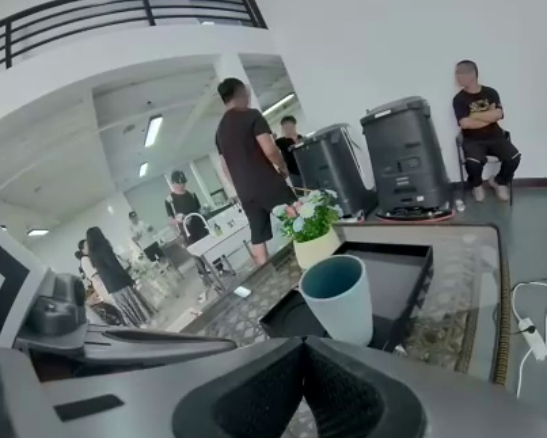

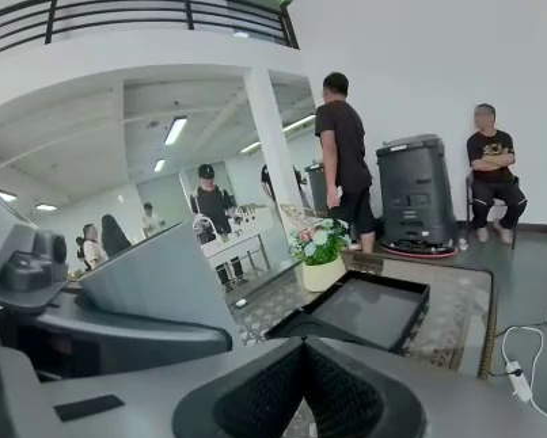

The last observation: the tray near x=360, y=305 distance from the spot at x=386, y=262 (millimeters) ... 229
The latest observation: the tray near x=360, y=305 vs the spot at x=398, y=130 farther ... spot at x=398, y=130
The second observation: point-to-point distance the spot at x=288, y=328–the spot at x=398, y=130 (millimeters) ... 2437
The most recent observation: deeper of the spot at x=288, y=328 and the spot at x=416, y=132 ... spot at x=416, y=132
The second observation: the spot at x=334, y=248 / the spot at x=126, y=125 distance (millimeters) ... 3526
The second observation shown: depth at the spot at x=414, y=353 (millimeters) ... 257
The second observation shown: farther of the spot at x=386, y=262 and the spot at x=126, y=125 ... spot at x=126, y=125
